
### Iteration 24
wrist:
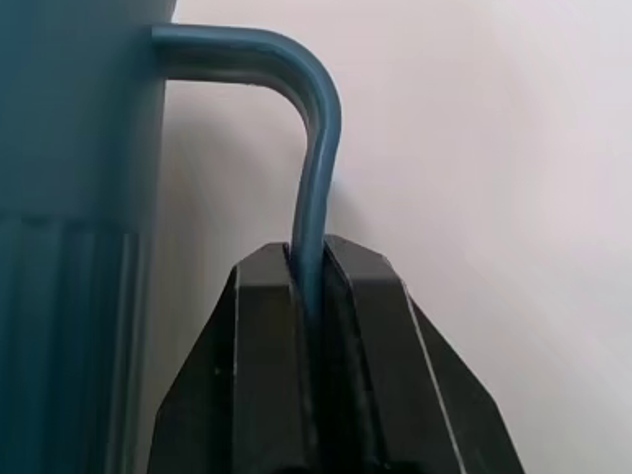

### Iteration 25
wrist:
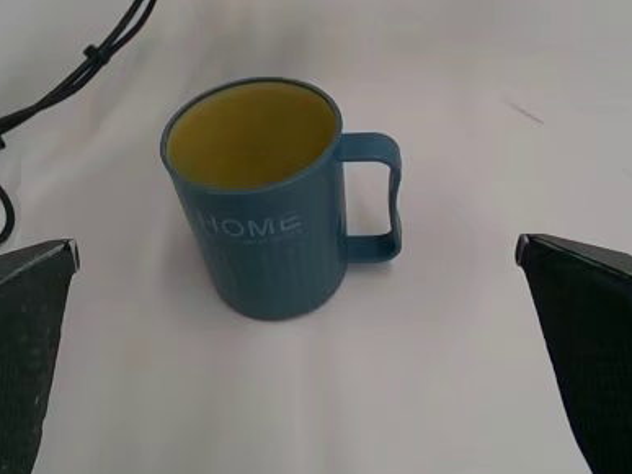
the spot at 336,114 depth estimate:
27 centimetres
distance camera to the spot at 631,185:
37 centimetres
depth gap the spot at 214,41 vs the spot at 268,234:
24 centimetres
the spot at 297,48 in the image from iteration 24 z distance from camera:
9 centimetres
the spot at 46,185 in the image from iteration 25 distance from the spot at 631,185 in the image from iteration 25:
35 centimetres
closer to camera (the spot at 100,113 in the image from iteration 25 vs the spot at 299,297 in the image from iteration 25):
the spot at 299,297 in the image from iteration 25
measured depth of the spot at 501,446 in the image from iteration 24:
6 centimetres
